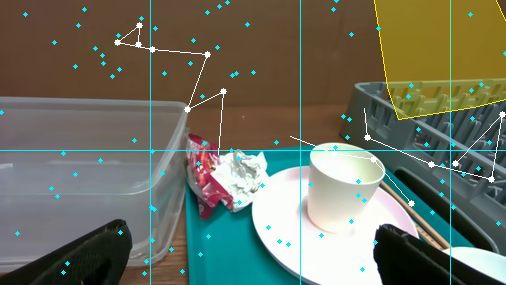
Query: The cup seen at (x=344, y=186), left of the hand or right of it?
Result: right
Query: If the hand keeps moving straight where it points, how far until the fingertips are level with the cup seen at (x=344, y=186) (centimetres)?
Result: 13.2
